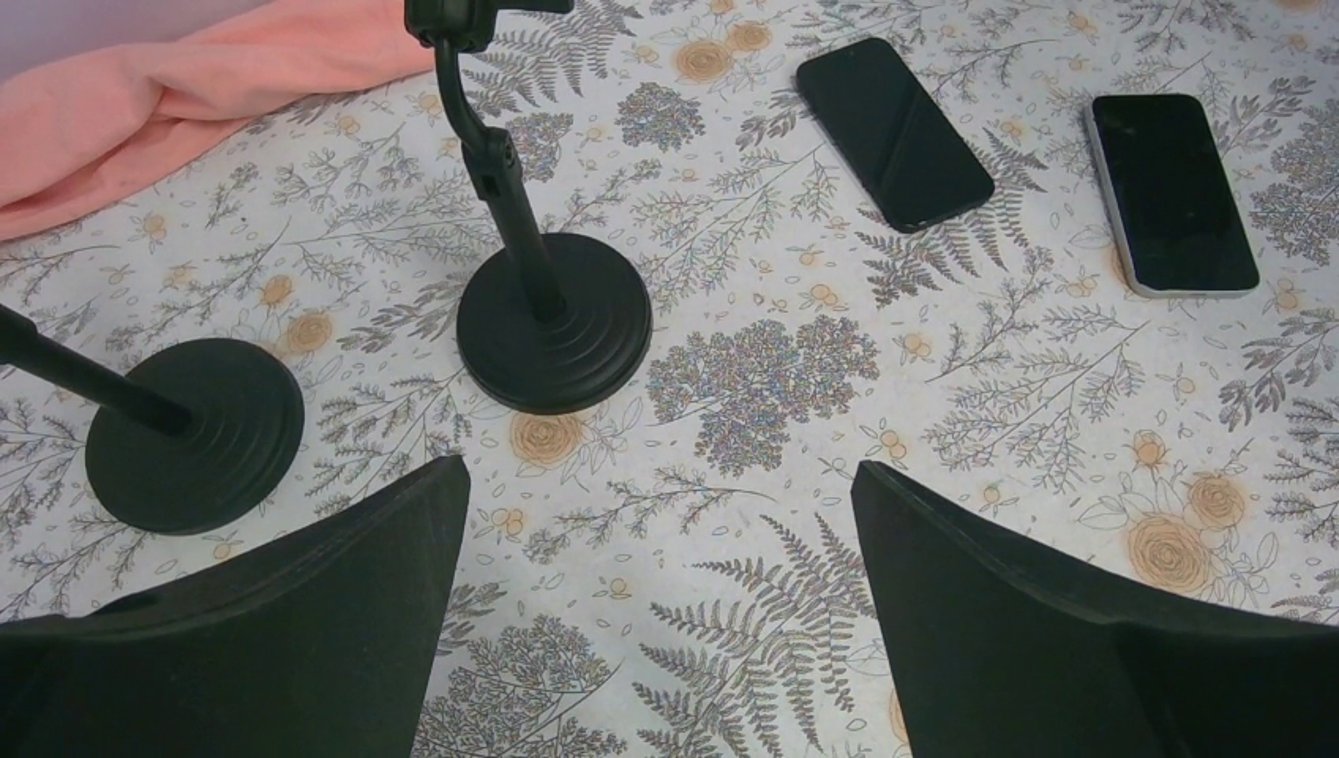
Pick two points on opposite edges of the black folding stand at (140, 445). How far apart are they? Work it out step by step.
Actual size ≈ 9.5 cm
Endpoints: (129, 523), (153, 356)
Size in the image = √((153 − 129)² + (523 − 356)²) = 169 px
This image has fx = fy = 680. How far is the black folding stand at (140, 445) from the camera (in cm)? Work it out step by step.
Distance from the camera = focal length × actual size ÷ size in the image = 680 × 9.5 ÷ 169 = 38.2 cm
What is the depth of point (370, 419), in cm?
38.0
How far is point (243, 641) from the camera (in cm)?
7.1
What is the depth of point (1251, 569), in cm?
33.4
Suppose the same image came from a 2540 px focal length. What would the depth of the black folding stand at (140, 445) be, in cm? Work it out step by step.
Distance from the camera = focal length × actual size ÷ size in the image = 2540 × 9.5 ÷ 169 = 142.8 cm
